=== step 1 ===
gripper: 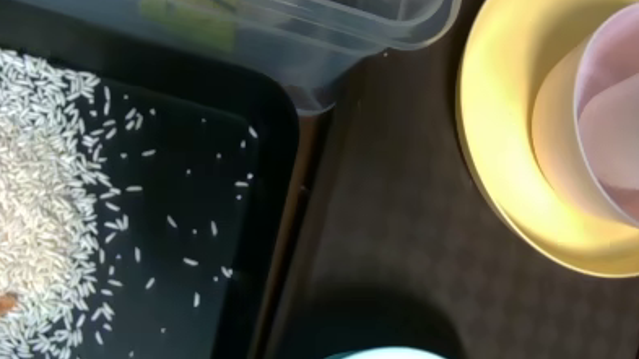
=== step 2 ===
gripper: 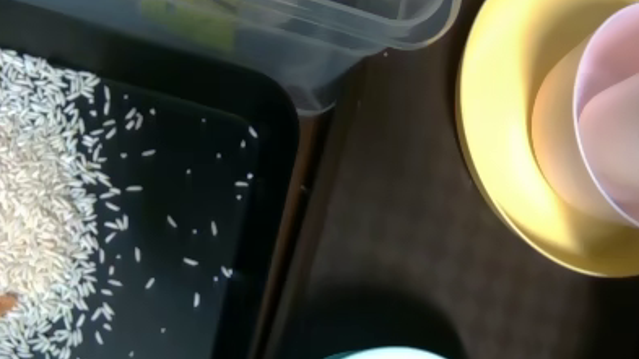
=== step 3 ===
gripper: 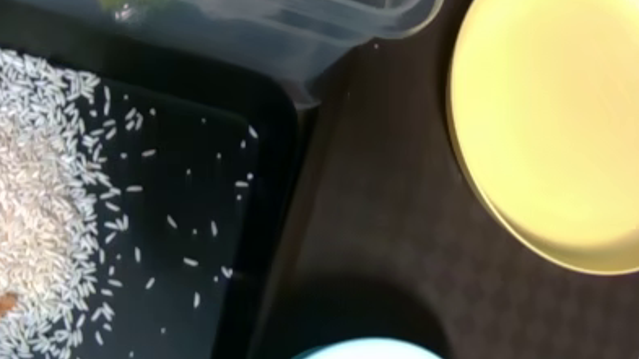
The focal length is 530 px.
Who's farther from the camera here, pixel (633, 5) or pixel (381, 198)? pixel (633, 5)
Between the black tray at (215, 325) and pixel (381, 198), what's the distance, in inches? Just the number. 4.2
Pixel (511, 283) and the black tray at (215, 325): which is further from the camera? pixel (511, 283)
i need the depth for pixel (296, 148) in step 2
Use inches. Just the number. 9.9
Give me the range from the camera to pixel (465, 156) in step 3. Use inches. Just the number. 11.1
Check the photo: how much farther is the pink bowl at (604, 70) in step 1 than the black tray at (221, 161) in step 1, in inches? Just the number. 1.9
